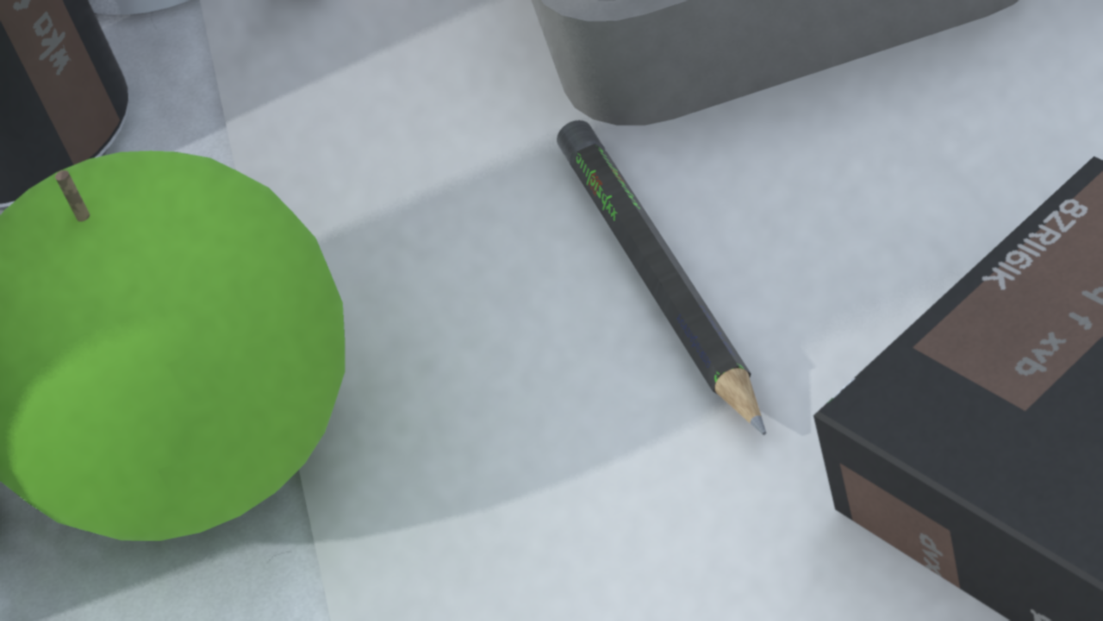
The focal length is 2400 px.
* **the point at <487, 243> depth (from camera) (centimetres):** 49.4
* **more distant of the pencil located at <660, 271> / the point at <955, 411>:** pencil located at <660, 271>
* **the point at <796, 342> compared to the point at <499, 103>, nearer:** point at <796, 342>
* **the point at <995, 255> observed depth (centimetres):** 42.1
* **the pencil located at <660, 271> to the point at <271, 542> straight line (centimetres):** 9.1
